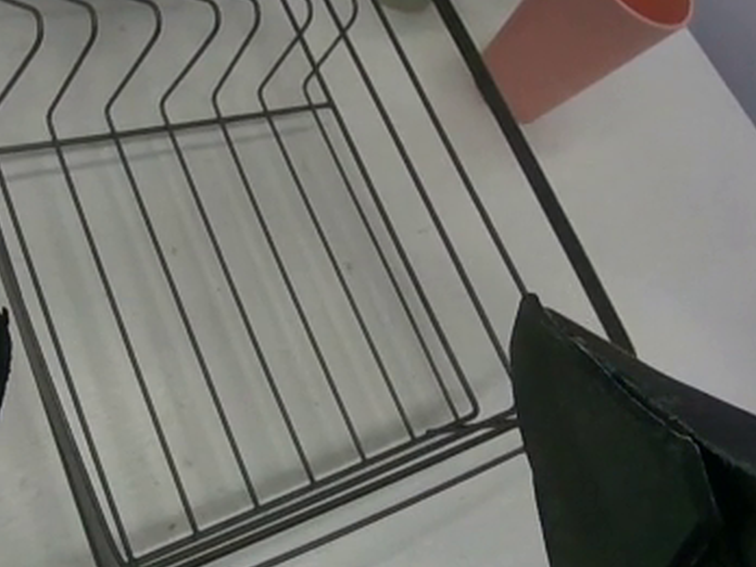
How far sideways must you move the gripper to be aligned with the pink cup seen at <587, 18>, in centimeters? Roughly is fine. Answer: right: 18 cm
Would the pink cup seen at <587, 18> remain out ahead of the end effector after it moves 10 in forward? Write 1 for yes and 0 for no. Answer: 1
